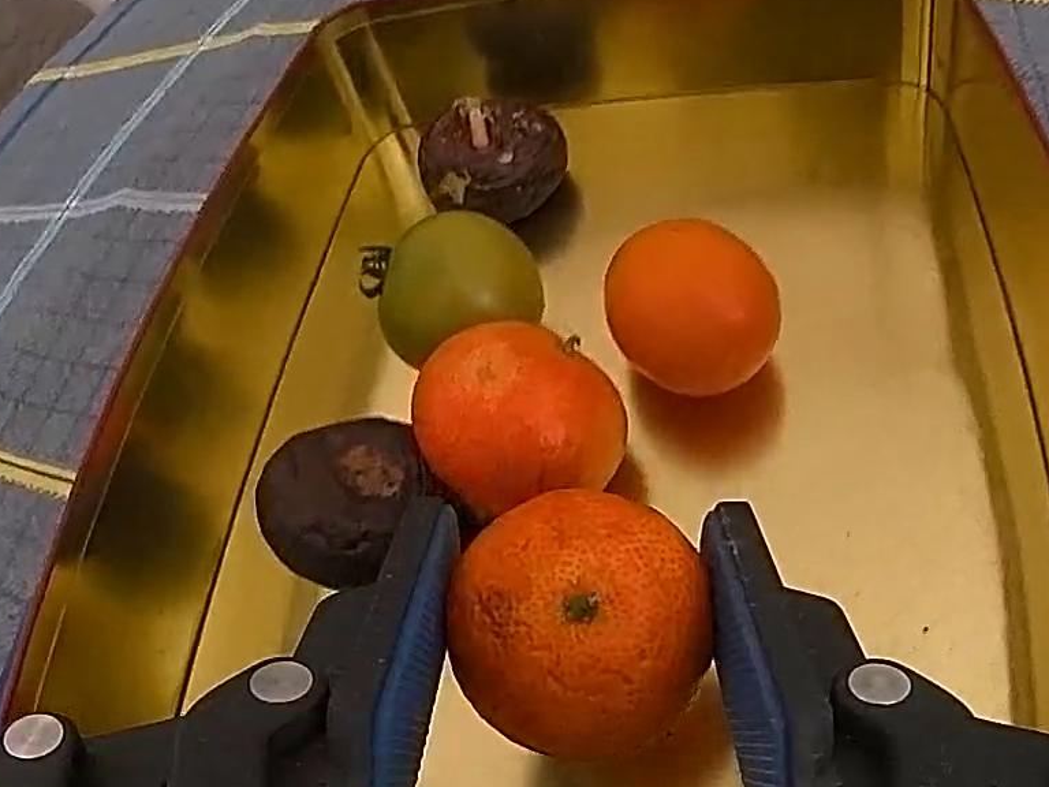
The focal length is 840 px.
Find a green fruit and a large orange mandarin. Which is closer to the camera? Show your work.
Green fruit: at (459, 269), depth ≈ 17.2 cm
Large orange mandarin: at (581, 633), depth ≈ 9.4 cm
Compare the depths: 9.4 < 17.2
Closer: large orange mandarin
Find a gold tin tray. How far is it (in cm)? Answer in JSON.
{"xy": [937, 448], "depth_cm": 15.8}
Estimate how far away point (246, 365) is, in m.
0.189
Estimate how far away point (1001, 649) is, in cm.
12.9
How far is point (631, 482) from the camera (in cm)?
16.9
